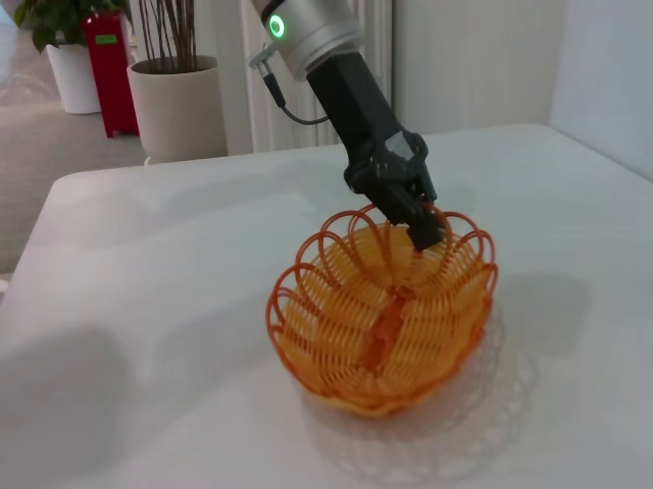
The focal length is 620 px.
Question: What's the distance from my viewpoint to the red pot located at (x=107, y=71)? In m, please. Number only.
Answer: 2.74

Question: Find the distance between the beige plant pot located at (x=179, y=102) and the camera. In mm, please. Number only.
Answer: 2132

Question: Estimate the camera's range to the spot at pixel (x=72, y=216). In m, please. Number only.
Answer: 0.60

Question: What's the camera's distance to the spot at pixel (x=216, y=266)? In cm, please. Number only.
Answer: 50

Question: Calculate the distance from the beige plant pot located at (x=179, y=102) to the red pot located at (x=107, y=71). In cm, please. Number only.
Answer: 81

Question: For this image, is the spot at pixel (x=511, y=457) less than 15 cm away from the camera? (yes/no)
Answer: No

